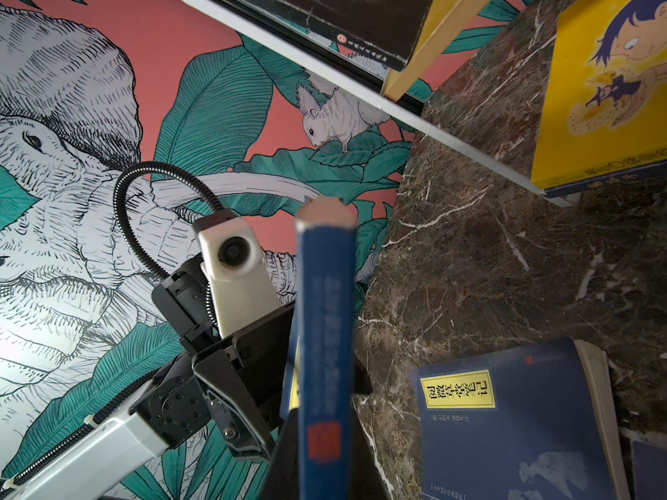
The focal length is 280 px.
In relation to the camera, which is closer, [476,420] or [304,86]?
[476,420]

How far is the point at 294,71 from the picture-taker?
66.6 centimetres

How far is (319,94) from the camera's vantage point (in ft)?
2.238

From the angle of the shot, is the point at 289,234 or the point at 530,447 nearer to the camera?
the point at 530,447

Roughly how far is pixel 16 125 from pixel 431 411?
84.4cm

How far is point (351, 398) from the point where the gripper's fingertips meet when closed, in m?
0.055

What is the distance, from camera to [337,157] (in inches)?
27.15

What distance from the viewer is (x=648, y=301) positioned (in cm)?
20.5

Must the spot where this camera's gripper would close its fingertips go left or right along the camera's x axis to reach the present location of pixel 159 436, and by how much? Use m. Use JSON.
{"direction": "left", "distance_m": 0.157}

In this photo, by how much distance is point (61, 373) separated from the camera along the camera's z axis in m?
0.525

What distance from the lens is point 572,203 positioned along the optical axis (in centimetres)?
27.5

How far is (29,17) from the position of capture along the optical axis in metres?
0.530

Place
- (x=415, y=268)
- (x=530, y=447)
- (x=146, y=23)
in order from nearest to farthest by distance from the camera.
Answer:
(x=530, y=447)
(x=415, y=268)
(x=146, y=23)

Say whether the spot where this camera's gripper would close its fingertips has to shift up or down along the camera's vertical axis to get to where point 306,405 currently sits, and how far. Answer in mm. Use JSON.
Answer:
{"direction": "up", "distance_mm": 30}

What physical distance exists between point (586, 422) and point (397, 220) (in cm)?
45.9

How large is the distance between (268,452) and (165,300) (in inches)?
7.13

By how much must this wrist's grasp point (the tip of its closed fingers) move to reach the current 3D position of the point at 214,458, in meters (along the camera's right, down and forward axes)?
(-0.265, 0.390, 0.517)

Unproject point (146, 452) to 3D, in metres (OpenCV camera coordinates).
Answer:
(-0.176, 0.178, 0.248)

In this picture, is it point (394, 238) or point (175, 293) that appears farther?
point (394, 238)

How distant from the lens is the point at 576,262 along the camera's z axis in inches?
10.13

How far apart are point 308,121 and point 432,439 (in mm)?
623

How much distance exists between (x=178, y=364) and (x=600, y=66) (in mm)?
427

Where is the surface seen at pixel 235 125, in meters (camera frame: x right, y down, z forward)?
(-0.220, -0.258, 0.620)

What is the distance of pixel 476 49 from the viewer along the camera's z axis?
544 mm

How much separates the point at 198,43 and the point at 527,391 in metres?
0.786

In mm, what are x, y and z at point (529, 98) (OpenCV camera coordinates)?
(248, -180, 378)

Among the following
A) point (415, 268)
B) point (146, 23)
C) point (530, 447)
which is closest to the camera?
point (530, 447)
